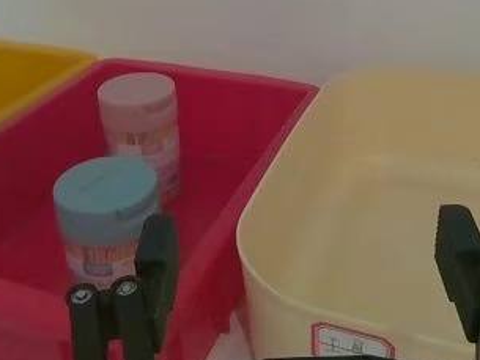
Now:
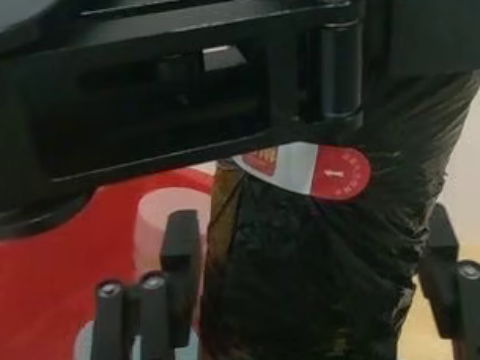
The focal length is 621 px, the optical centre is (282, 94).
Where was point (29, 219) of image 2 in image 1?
moved
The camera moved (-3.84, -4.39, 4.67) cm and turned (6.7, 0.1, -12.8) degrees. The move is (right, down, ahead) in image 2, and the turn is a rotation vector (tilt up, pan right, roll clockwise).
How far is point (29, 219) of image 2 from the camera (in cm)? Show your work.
Match in image 1: it moved, so can't triangulate
Depth ≈ 7.0 cm
